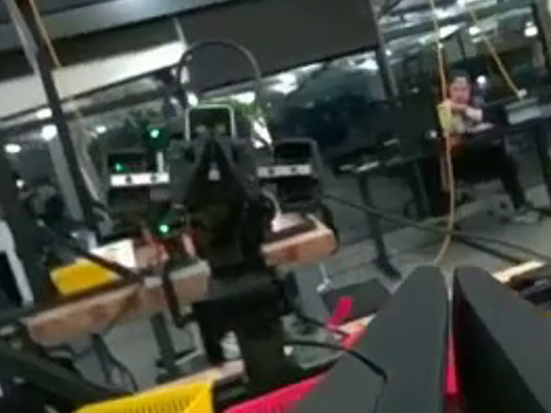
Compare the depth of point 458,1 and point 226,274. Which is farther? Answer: point 458,1
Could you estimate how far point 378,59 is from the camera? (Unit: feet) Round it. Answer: 15
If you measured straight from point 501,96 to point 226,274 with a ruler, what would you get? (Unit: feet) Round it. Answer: 14
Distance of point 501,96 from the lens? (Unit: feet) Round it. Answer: 15
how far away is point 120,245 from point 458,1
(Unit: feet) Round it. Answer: 11
